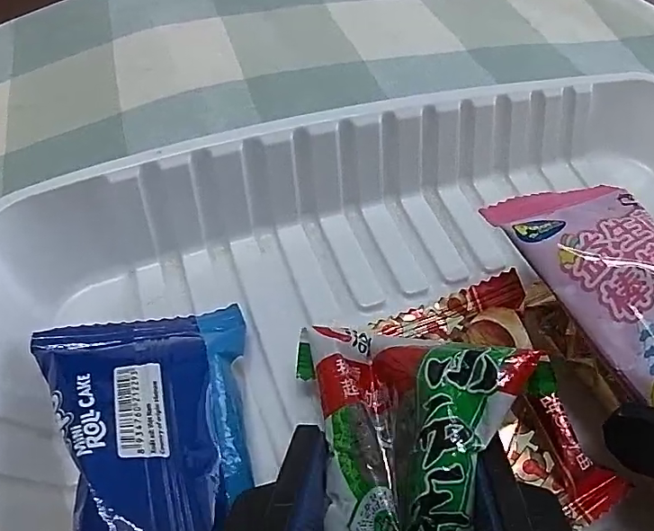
Work out how far point [381, 152] is from the camera's viewpoint. (in cm) Return JSON.
=> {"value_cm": 19.2}
What is the distance between the camera and point [543, 25], in cm? Return JSON.
=> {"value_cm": 29.5}
Who is nearer to the camera, point [115, 224] or point [381, 17]? Return JSON.
=> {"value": "point [115, 224]"}
Please report the distance between the lens and point [108, 376]. (in cm) Return JSON.
=> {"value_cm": 13.4}
what is distance of point [384, 118] to the camera
(in cm) Return JSON.
=> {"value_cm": 18.7}
depth from camera for point [131, 477]
(in cm) Return JSON.
=> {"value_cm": 11.7}
